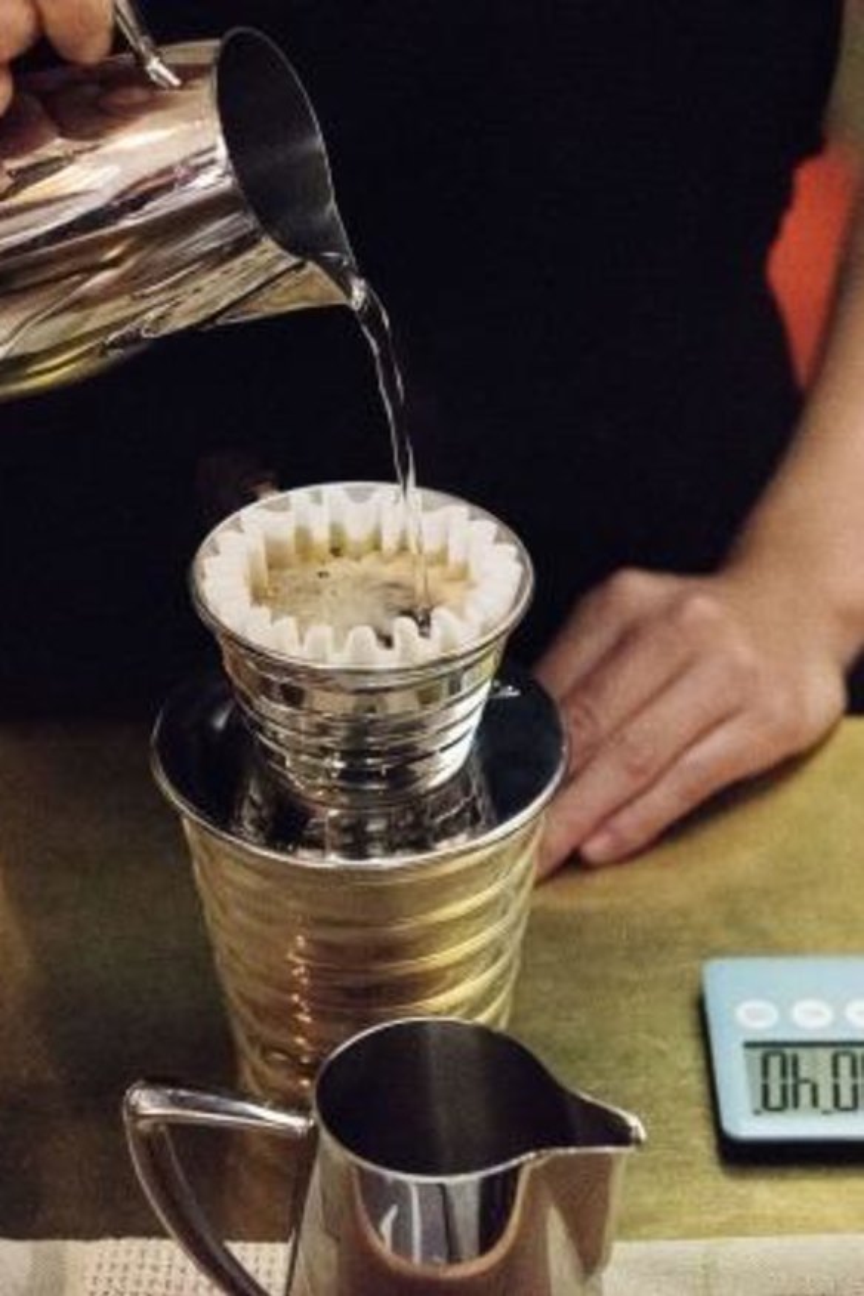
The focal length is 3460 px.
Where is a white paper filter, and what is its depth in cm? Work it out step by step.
Pixel: (358, 539)
Edge pixels: (201, 568), (521, 580)
Span in the image = sqrt((521 - 201)**2 + (580 - 568)**2) = 320 px
Actual span ~ 9.6 cm
Depth = focal length * actual span / span in the image = 3460 * 9.6 / 320 = 103.8 cm
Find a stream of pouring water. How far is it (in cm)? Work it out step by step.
Pixel: (397, 426)
Edge pixels: (352, 270), (426, 630)
Span in the image = sqrt((426 - 352)**2 + (630 - 270)**2) = 368 px
Actual span ~ 11.5 cm
Depth = focal length * actual span / span in the image = 3460 * 11.5 / 368 = 108.1 cm
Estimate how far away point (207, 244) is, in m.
1.028
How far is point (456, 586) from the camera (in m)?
1.041
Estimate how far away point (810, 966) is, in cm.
112.2
